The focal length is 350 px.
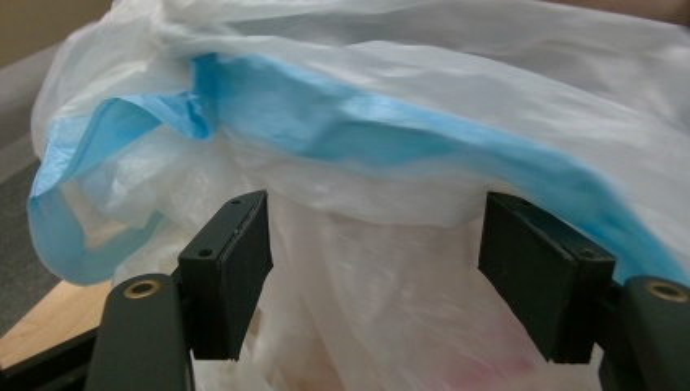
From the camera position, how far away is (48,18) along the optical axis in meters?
1.328

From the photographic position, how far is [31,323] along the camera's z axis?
1.245 feet

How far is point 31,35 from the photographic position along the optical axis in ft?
4.279

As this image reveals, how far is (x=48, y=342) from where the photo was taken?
36.8 cm

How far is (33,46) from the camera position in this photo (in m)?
1.323

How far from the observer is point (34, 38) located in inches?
51.78

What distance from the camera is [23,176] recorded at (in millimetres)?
1321

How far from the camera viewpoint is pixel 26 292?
1047 millimetres

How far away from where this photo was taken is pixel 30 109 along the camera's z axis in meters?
1.559
